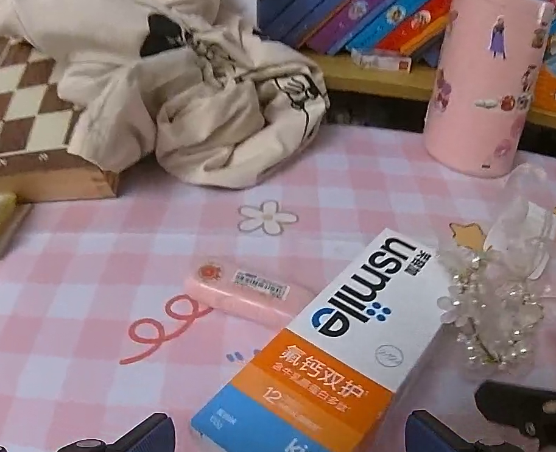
### What's the 3D distance the surface at (197,421) to the surface at (419,114)?
[1] 0.973 meters
[2] 0.621 meters
[3] 0.396 meters
[3] 0.396 meters

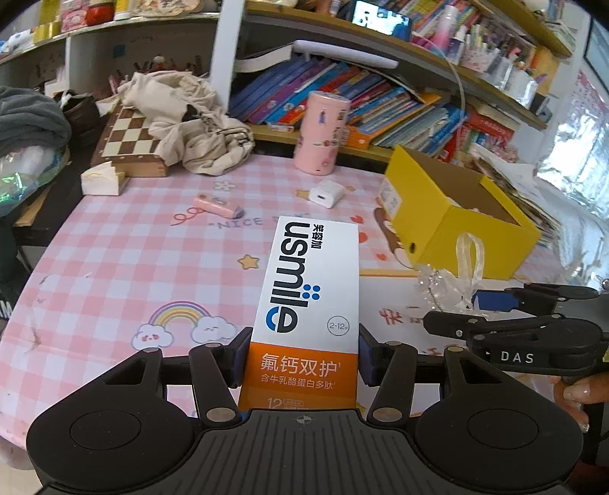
### What's the 3D distance the surface at (263,411) to the surface at (298,375)?
[1] 0.110 meters
[2] 0.413 meters
[3] 0.057 meters
[4] 0.213 meters
[3] 0.057 meters

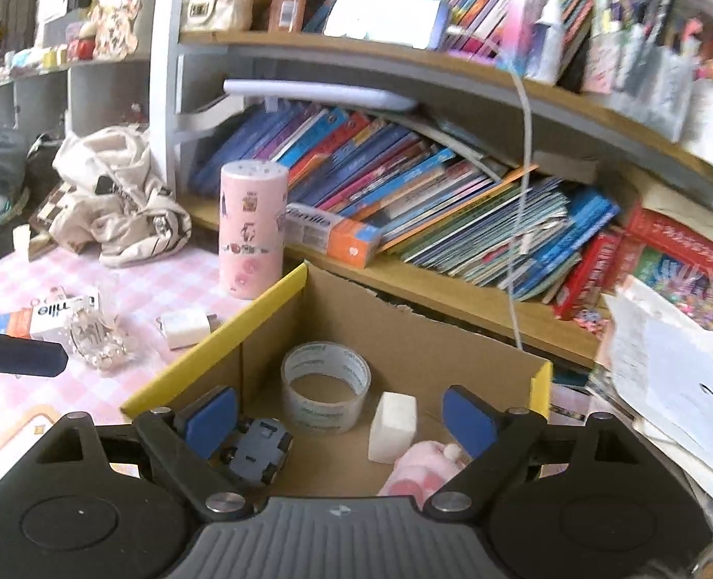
### What's the 3D distance the surface at (188,365) to the surface at (549,256)?
[1] 0.454 meters
[2] 0.929 meters
[1] 0.454 meters

